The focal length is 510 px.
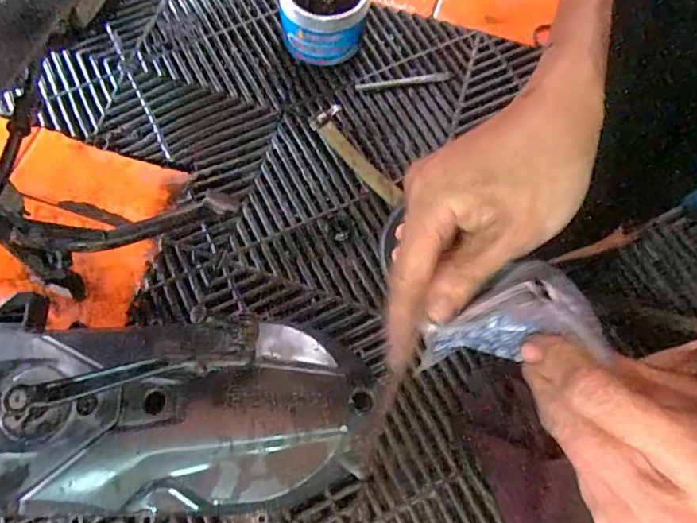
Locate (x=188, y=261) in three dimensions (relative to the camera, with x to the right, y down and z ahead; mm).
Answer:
(-165, -1, 520)

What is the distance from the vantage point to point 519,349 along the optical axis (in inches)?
10.06

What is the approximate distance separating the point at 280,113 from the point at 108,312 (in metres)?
0.296

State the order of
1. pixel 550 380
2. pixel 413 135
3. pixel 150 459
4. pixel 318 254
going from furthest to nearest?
pixel 413 135
pixel 318 254
pixel 150 459
pixel 550 380

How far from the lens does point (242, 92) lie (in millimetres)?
602

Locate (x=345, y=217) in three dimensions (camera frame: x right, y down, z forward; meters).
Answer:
(-0.004, -0.049, 0.563)

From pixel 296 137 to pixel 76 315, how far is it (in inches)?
11.98

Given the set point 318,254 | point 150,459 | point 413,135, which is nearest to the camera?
point 150,459

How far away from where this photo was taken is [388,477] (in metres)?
0.481

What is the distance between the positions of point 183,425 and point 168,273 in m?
0.169

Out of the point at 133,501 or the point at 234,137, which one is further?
the point at 234,137

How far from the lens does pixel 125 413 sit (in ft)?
1.307

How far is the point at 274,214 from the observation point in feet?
1.820

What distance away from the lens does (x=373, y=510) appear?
47.1 centimetres

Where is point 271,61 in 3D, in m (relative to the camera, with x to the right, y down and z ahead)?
(-0.097, -0.252, 0.627)

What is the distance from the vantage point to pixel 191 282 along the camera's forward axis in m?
0.515

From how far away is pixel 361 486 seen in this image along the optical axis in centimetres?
47.5

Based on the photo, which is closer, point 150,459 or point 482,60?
point 150,459

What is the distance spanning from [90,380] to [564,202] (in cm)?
35.0

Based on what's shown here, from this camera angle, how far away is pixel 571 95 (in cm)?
25.8

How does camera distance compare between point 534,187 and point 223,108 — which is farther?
point 223,108

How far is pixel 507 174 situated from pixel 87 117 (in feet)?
1.746

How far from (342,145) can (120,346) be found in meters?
0.321
